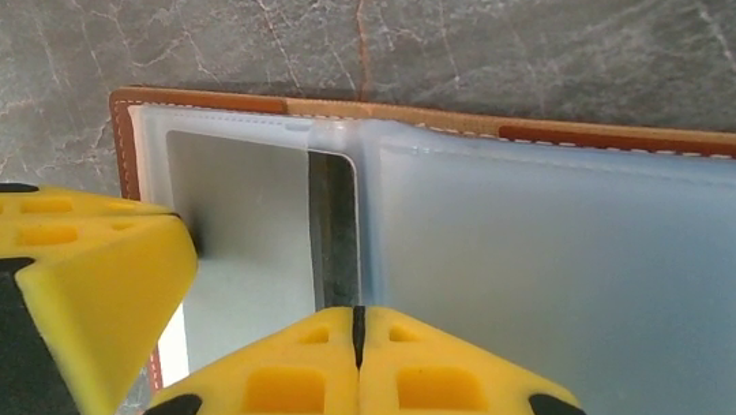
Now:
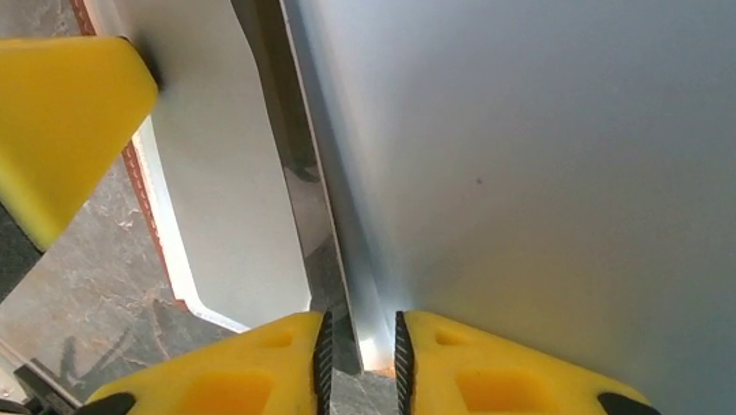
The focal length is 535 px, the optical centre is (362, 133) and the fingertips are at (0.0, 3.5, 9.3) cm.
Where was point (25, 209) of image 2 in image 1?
[88, 397]
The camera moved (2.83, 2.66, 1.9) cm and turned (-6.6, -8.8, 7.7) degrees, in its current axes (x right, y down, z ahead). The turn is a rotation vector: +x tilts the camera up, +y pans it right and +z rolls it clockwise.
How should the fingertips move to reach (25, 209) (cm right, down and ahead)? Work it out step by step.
Same point in image 1: (88, 397)
Lens distortion: small
Without the rotation = (88, 397) rotated by (6.6, 8.8, -7.7) degrees = (224, 337)
Disparity in x = 224 - 25 = 199 px
Pixels from centre = 224 - 362 = -138 px
Depth = (focal length · move right - pixels from centre · move ahead) / disparity = (535 · 2.83 - (-138) · 1.9) / 199 = (1514.05 - (-262.2)) / 199 = 1776.25 / 199 = 8.9 cm
Right of the camera = (x - centre x) · depth / focal length = (25 - 362) · 8.9 / 535 = -5.6 cm
Down from the camera = (y - centre y) · depth / focal length = (209 - 133) · 8.9 / 535 = 1.3 cm
Offset = (right, down, depth) - fingertips = (-5.6, 1.3, 8.9) - (0.0, 3.5, 9.3) = (-5.6, -2.2, -0.4) cm
Between the fingers? no
